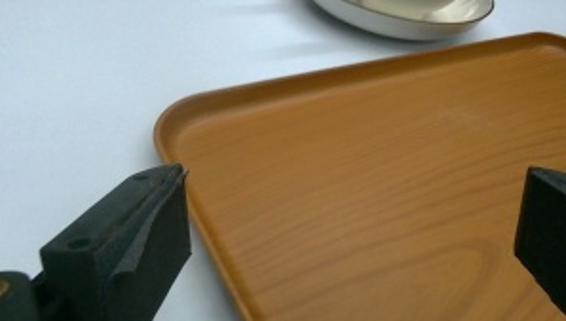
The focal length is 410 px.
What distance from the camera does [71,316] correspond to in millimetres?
64

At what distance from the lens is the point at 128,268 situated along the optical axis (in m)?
0.069

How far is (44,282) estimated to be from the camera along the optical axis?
0.211 ft

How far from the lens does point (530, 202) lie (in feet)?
0.290

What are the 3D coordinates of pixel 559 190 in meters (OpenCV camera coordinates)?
(0.056, 0.006, 0.079)

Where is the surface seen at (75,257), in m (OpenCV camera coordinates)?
(-0.030, 0.014, 0.062)

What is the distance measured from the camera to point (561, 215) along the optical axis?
0.261 feet

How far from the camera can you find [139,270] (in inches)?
2.90

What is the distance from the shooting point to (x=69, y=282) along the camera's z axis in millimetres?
63

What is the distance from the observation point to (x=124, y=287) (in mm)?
69

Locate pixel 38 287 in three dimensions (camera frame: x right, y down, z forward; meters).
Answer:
(-0.036, 0.019, 0.064)

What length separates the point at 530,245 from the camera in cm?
8.8
